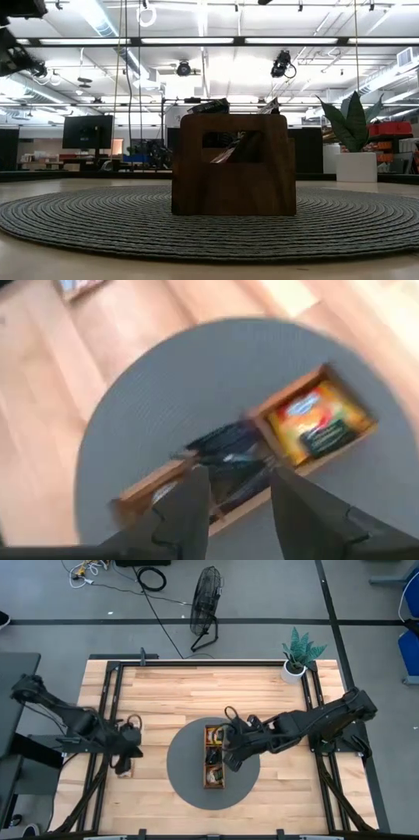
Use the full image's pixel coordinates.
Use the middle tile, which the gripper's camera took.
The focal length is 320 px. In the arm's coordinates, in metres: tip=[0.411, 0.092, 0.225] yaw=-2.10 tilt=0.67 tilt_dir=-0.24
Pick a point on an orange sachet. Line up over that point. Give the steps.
Orange sachet: pixel (319, 423)
Going straight down, the gripper lands at: (272, 504)
Error right in the picture ~ 0.047 m
Error up in the picture ~ 0.068 m
Picture right, in the arm's axes = (cos(yaw), sin(yaw)) = (cos(-2.10), sin(-2.10)) = (-0.505, -0.863)
Picture up, in the arm's axes = (-sin(yaw), cos(yaw)) = (0.863, -0.505)
Move = error right * picture right + error up * picture up = 0.047 * (-0.505, -0.863) + 0.068 * (0.863, -0.505) = (0.035, -0.075) m
Goal = tip + move = (0.411, 0.092) + (0.035, -0.075) = (0.446, 0.017) m
Length of the move = sqrt(0.035**2 + (-0.075)**2) = 0.083 m
Lined up already (within 0.02 m)? 0.083 >= 0.02, so no
